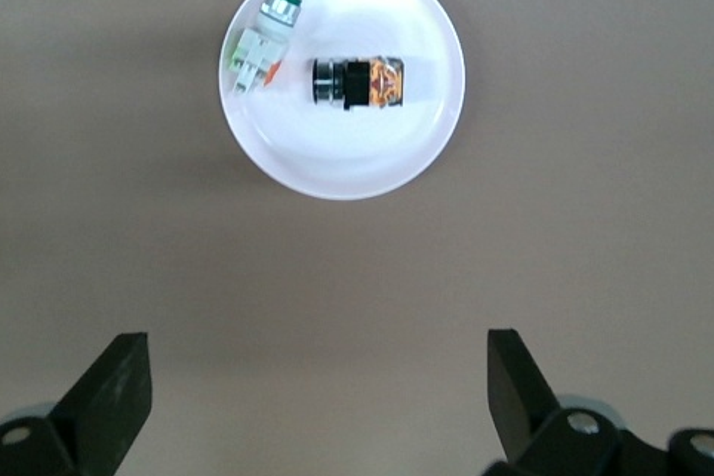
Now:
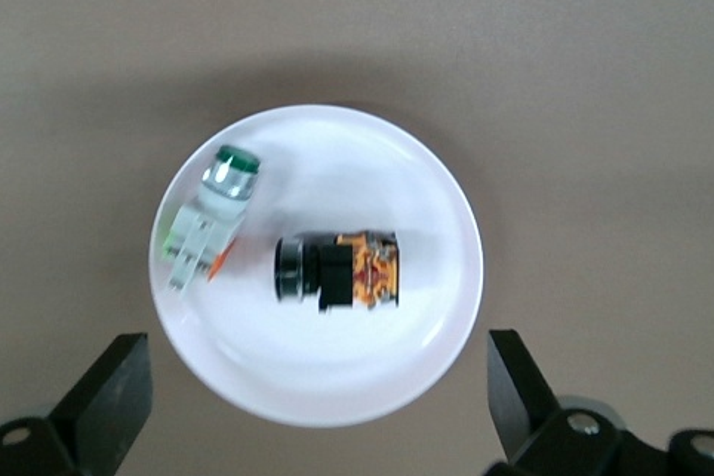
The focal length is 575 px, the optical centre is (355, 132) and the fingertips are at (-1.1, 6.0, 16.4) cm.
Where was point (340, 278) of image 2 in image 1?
[360, 83]
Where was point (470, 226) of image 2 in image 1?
[457, 53]
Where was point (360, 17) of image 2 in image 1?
out of view
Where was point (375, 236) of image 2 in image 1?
[386, 59]
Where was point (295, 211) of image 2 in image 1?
[326, 40]
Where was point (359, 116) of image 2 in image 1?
out of view
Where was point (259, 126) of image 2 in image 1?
out of view
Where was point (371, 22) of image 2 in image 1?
out of view
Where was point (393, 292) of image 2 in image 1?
[398, 97]
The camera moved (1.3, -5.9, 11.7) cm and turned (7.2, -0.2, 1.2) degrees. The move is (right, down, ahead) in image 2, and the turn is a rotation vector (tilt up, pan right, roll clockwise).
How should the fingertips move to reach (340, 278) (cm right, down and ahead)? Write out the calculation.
In image 1: (360, 83)
Lens distortion: small
With the camera's turn undone = (360, 83) rotated by (-7.2, 0.2, -1.2) degrees = (362, 155)
Disparity in y = 155 − 278 = -123 px
Pixels from centre = 155 − 132 = 23 px
Depth = (focal length × move down − pixels from centre × move ahead) / disparity = (575 × (-5.9) − 23 × 11.7) / (-123) = (-3392.5 − 269.1) / (-123) = -3661.6 / (-123) = 29.8 cm
Right of the camera = (x − centre x) × depth / focal length = (340 − 355) × 29.8 / 575 = -0.8 cm
Down from the camera = (y − centre y) × depth / focal length = (278 − 132) × 29.8 / 575 = 7.6 cm
From the fingertips = (right, down, depth) − fingertips = (-0.8, 7.6, 29.8) − (-1.1, 6.0, 16.4) = (0.3, 1.6, 13.4) cm
Between the fingers? no
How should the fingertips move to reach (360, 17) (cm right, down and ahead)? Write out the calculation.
In image 1: out of view, so can't triangulate
Estimated depth ≈ 31.3 cm
Right of the camera = (x − centre x) × depth / focal length = (360 − 355) × 31.3 / 575 = 0.3 cm
Down from the camera = (y − centre y) × depth / focal length = (17 − 132) × 31.3 / 575 = -6.3 cm
From the fingertips = (right, down, depth) − fingertips = (0.3, -6.3, 31.3) − (-1.1, 6.0, 16.4) = (1.4, -12.3, 14.9) cm
Between the fingers? no
